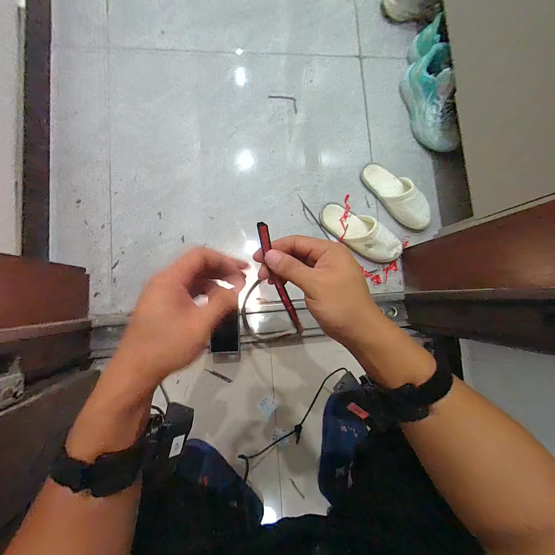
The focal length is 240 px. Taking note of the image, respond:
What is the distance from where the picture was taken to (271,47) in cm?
80.8

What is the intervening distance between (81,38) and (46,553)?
1.168 meters

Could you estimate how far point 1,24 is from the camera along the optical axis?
0.597 meters

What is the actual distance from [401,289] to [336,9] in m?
0.974

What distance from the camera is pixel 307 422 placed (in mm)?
739

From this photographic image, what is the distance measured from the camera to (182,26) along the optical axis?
30.15 inches

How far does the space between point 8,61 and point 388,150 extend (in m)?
1.104

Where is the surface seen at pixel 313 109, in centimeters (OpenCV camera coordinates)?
(11.8, -54.5, 78.8)

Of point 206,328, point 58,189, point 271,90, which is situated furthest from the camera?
point 271,90

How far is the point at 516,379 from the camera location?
0.579m

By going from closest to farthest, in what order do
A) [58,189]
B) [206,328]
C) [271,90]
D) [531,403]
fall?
[206,328]
[531,403]
[58,189]
[271,90]

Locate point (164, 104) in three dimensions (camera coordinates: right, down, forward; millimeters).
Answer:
(-353, -538, 755)

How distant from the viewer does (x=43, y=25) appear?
2.286 feet

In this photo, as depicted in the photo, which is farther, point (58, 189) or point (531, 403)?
point (58, 189)

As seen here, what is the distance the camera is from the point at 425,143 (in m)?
0.798

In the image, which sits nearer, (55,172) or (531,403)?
(531,403)

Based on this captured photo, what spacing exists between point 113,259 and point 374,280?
0.789m

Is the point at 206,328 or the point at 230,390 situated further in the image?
the point at 230,390

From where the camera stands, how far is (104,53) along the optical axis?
2.441ft

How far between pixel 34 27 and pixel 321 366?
4.164 ft

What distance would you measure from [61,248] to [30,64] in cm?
50.7

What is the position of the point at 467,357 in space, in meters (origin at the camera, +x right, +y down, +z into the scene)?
(0.560, 0.237, 0.714)

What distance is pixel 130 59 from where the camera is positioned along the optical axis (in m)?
0.752
